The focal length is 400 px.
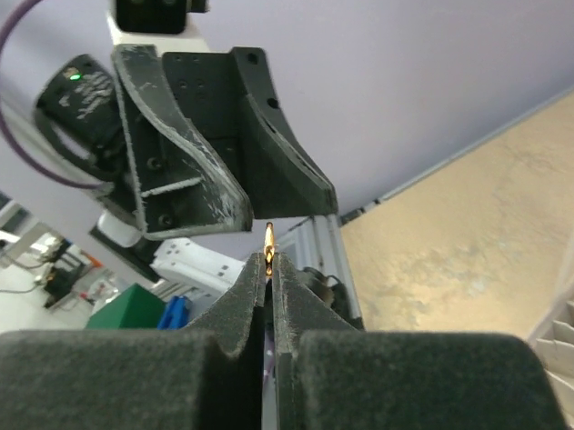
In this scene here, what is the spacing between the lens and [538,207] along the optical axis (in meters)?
0.485

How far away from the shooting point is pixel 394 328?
1.626ft

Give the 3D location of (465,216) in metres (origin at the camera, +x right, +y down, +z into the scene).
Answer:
(0.243, 0.003, 0.546)

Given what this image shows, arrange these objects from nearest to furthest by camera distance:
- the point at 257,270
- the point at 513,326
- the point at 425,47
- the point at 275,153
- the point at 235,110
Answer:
the point at 257,270
the point at 275,153
the point at 235,110
the point at 513,326
the point at 425,47

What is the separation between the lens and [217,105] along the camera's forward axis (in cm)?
22.8

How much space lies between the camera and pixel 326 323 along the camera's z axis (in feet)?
0.267

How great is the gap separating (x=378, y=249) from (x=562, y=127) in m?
0.297

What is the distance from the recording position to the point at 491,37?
1.907ft

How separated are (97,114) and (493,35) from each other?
565 mm

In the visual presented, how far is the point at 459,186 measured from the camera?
0.589m

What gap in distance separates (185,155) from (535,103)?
655 millimetres

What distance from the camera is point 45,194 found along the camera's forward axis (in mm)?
791

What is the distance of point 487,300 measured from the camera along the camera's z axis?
447mm

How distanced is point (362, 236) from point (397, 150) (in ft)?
0.533

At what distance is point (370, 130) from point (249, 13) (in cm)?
26.1

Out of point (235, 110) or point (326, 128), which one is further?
point (326, 128)

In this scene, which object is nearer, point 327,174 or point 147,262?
point 147,262

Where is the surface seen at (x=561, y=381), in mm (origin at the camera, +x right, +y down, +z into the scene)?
(198, 120, 287)

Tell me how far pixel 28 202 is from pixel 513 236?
0.894 metres

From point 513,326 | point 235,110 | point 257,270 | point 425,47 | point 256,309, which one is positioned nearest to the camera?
point 256,309

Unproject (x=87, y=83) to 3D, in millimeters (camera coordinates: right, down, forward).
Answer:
(-135, -89, 262)

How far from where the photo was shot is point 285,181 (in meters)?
0.193

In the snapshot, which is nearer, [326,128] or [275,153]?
[275,153]
